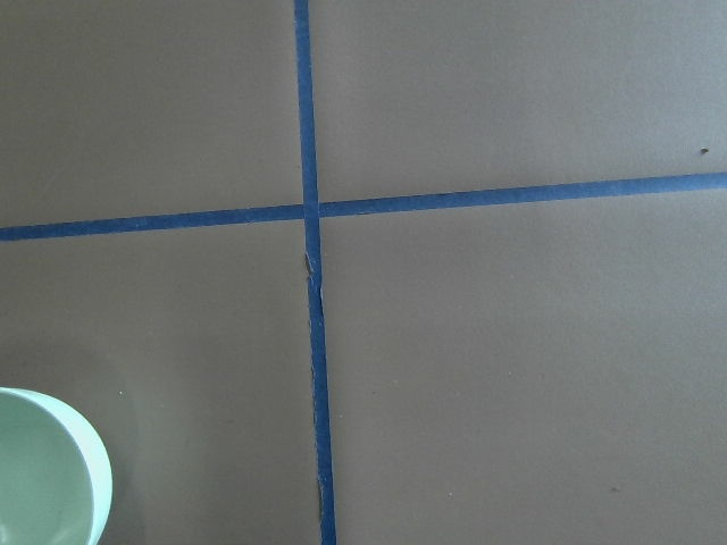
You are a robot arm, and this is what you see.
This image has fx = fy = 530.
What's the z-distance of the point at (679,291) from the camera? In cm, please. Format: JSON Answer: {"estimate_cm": 34.0}
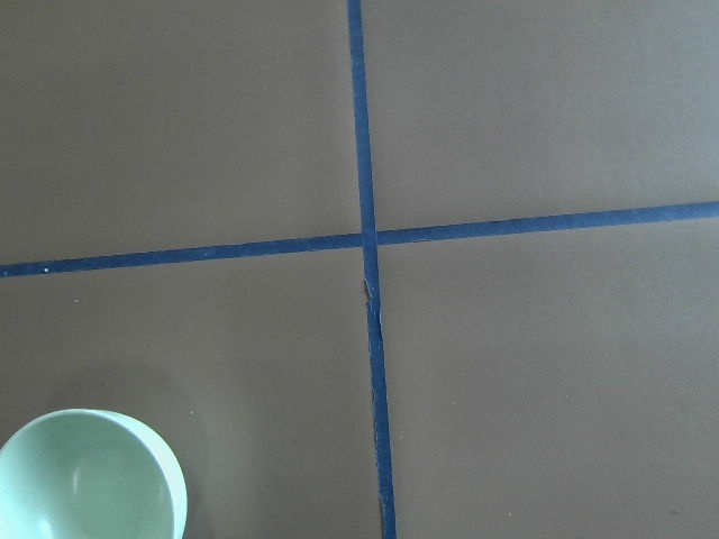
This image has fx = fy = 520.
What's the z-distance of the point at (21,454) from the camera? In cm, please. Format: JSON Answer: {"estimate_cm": 34.6}
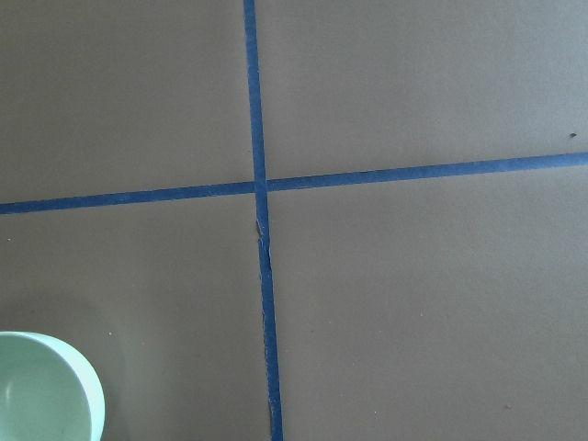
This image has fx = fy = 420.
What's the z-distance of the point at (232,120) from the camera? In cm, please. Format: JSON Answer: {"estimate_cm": 36.9}
